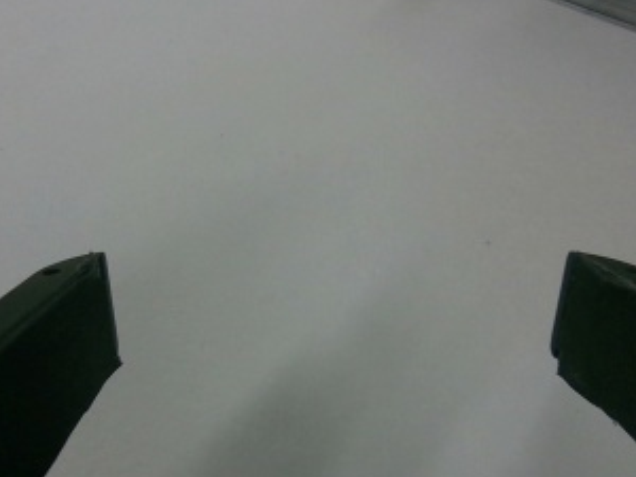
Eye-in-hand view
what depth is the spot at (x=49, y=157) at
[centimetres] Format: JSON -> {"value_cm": 19.8}
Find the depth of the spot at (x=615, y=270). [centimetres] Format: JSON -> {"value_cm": 8.0}
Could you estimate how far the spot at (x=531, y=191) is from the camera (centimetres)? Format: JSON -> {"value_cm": 21.1}
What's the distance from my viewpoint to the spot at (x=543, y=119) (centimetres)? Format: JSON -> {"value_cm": 24.1}
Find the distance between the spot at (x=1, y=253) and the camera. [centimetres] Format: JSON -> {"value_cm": 16.7}
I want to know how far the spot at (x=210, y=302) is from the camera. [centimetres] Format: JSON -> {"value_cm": 16.5}
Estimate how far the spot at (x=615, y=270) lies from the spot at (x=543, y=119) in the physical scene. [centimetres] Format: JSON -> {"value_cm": 18.6}
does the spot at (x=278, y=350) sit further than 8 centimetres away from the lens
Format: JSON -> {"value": true}
